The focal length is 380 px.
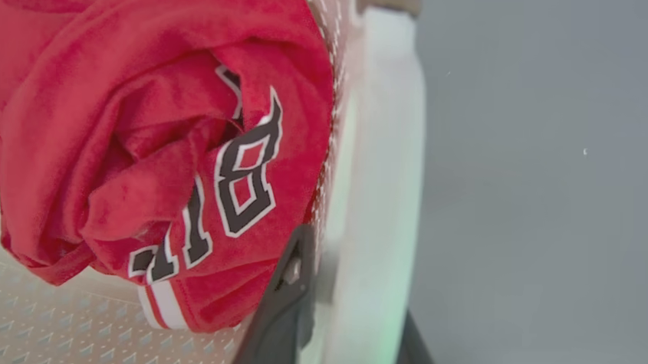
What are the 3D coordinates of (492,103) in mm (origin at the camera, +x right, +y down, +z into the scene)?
(111, -51, 254)

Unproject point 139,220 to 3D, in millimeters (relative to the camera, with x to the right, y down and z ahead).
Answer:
(-73, 15, 148)

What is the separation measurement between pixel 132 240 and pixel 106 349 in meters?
0.09

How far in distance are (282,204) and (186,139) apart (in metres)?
0.05

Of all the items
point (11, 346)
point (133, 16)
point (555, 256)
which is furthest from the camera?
point (555, 256)

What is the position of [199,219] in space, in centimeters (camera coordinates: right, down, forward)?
(-5.3, 1.6, 16.0)

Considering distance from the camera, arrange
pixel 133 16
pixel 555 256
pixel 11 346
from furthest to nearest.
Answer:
1. pixel 555 256
2. pixel 11 346
3. pixel 133 16

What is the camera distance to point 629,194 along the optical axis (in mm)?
257

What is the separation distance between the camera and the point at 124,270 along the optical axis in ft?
0.53

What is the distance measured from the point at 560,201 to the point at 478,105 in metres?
0.09

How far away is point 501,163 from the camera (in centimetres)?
26.2

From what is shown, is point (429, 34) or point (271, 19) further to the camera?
point (429, 34)

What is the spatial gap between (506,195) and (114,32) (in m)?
0.25

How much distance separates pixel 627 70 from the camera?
9.43 inches

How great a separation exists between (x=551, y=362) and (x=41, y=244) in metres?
0.35

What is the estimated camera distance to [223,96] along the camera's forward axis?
0.16 meters

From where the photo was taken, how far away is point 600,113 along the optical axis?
0.25 meters

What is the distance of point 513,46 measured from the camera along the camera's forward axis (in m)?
0.24

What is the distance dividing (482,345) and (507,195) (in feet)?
0.41

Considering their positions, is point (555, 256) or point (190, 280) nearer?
point (190, 280)

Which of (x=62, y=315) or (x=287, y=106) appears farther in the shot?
(x=62, y=315)

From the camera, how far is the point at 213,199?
0.526 feet

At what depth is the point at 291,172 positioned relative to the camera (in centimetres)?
16.5
